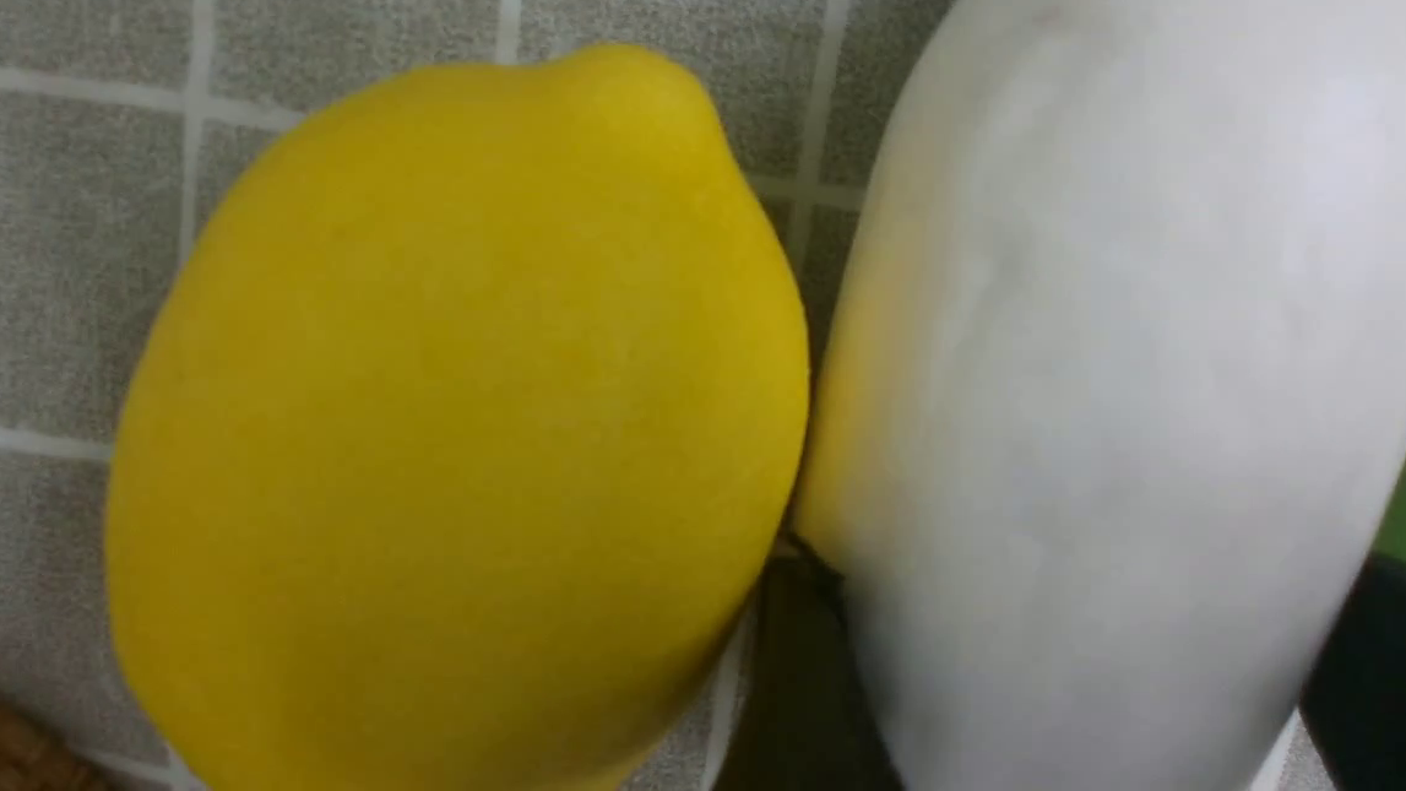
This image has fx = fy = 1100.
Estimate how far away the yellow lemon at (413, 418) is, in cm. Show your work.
Actual span ≈ 6.3 cm
Edge pixels: (123, 418), (804, 418)
Apparent span = 804 - 123 = 681 px
Distance = focal length × actual span / apparent span = 1100 × 6.3 / 681 = 10.2 cm
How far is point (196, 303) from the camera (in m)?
0.099
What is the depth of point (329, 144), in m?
0.099
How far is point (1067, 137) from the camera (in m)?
0.095
